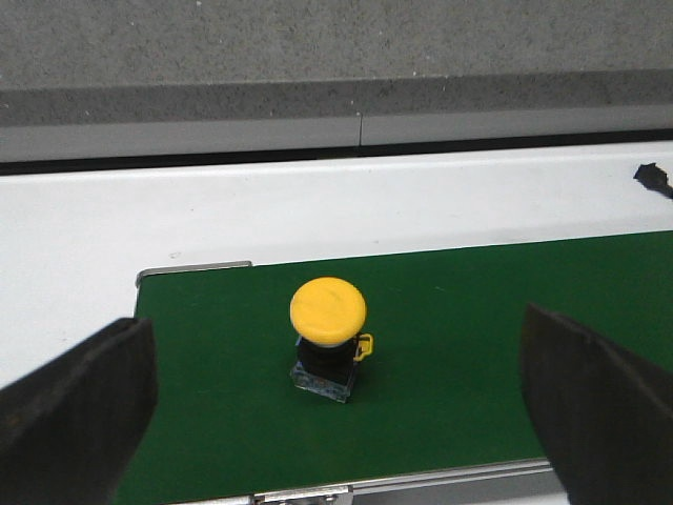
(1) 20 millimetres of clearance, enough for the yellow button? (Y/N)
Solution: N
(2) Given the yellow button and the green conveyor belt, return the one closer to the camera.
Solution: The yellow button
